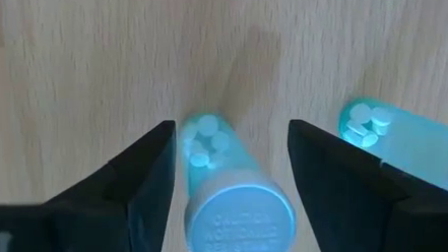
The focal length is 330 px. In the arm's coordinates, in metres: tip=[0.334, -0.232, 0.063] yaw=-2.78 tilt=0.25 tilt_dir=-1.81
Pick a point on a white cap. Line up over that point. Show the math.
White cap: at (241, 217)
Going straight down, the gripper lands at: (230, 138)
Error right in the image ≈ -0.007 m (as if seen from straight overhead; perspective puts the point's pixel right of the landing spot)
Error up in the image ≈ -0.006 m
Image right, in the arm's axes = (cos(yaw), sin(yaw)) = (cos(-2.78), sin(-2.78)) = (-0.935, -0.354)
Image up, in the arm's axes = (-sin(yaw), cos(yaw)) = (0.354, -0.935)
Move = error right · image right + error up · image up = -0.007 · (-0.935, -0.354) + (-0.006) · (0.354, -0.935) = (0.004, 0.008) m
Target = tip + move = (0.334, -0.232) + (0.004, 0.008) = (0.338, -0.224) m
Distance to move = √(0.004² + 0.008²) = 0.009 m
Already lined up (within 0.02 m)? 0.009 < 0.02, so yes
